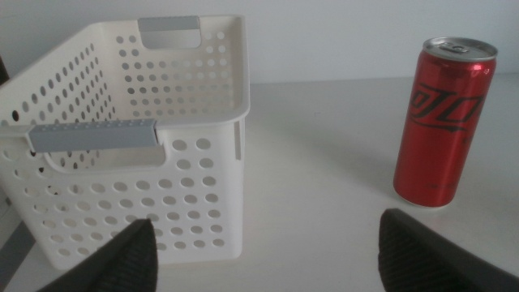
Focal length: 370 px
[request] Sideways distance, fingertips to the red can?
A: right: 0.141 m
B: left: 0.141 m
[reply] A: right: 0.141 m
[request] Report the distance the dustbin lies ahead of the fingertips along the gripper's heading.
A: 0.112 m
B: 0.065 m
[reply] A: 0.112 m
[request] How far to the side of the end effector does the dustbin lie?
A: left: 0.084 m
B: right: 0.084 m
[reply] A: left: 0.084 m
[request] find the forward offset of the red can from the fingertips along the approach axis
A: 0.314 m
B: 0.099 m
C: 0.176 m
D: 0.560 m
[reply] C: 0.176 m
